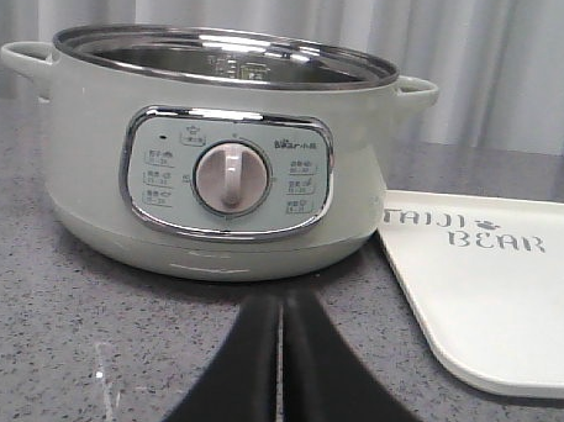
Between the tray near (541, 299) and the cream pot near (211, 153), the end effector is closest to the cream pot.
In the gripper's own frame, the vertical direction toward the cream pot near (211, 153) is down.
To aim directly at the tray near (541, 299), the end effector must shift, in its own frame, down.
